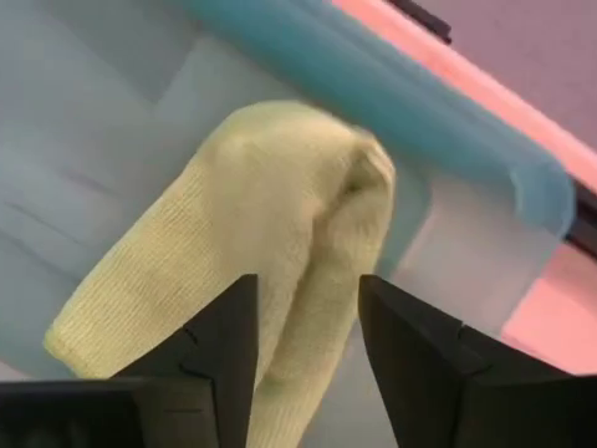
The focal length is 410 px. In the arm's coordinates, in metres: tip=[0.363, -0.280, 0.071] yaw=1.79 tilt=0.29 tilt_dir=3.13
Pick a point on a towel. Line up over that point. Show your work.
Towel: pixel (273, 210)
Spot straight below the gripper: (302, 264)
Offset right in the picture ≈ -0.011 m
Offset up in the picture ≈ 0.019 m
Picture right, in the arm's axes = (cos(yaw), sin(yaw)) = (cos(1.79), sin(1.79)) = (-0.217, 0.976)
Picture up, in the arm's axes = (-sin(yaw), cos(yaw)) = (-0.976, -0.217)
Move = offset right · picture right + offset up · picture up = -0.011 · (-0.217, 0.976) + 0.019 · (-0.976, -0.217) = (-0.016, -0.015) m
Goal = tip + move = (0.363, -0.280) + (-0.016, -0.015) = (0.347, -0.295) m
Distance to move = √((-0.016)² + (-0.015)²) = 0.022 m
Lined up before the move (within 0.02 m)? 0.022 ≥ 0.02, so no
